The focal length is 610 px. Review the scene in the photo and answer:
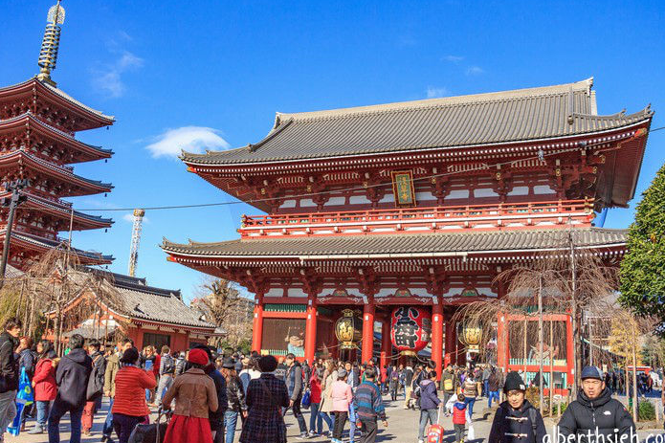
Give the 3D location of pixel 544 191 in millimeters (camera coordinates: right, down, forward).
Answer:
(7960, -1114, 22782)

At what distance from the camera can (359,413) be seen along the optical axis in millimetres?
11126

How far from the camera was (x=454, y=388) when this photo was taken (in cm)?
1692

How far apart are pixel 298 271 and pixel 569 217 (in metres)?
10.5

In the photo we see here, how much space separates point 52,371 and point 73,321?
2056 cm

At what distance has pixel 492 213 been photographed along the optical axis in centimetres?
2283

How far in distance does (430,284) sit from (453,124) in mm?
8563

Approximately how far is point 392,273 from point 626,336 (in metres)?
8.46

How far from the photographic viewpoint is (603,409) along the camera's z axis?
6137 mm

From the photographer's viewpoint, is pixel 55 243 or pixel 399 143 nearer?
pixel 399 143

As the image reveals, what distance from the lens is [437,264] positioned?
2187 centimetres

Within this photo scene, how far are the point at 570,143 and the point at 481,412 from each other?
31.3 feet

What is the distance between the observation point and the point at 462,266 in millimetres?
21626

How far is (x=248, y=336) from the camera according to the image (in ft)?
199

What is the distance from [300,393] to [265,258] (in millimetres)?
10101

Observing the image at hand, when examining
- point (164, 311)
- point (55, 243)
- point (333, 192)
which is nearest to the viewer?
point (333, 192)

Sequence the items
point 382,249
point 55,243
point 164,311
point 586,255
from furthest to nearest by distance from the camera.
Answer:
point 55,243, point 164,311, point 382,249, point 586,255

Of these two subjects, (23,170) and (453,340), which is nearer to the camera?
(453,340)

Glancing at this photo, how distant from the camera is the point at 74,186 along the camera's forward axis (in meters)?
47.0

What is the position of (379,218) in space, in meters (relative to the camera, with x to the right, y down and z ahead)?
(1.91, -0.12, 24.79)

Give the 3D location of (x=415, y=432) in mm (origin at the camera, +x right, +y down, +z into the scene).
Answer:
(2033, 5163, 14906)

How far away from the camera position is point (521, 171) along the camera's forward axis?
75.5ft

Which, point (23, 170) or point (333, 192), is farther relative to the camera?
point (23, 170)
